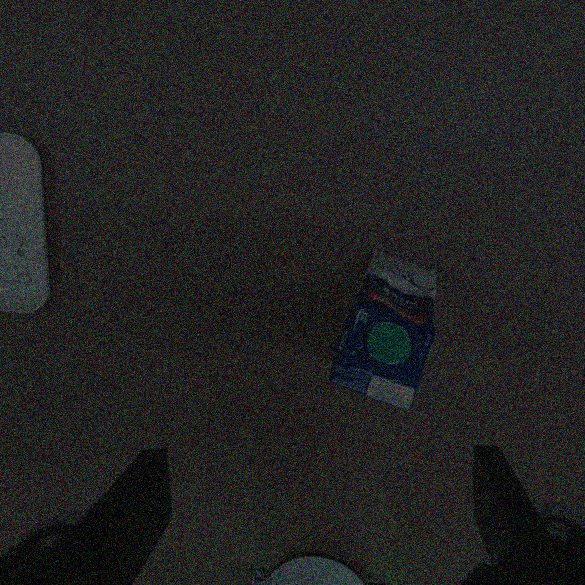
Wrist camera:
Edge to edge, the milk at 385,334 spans 2.8 in.
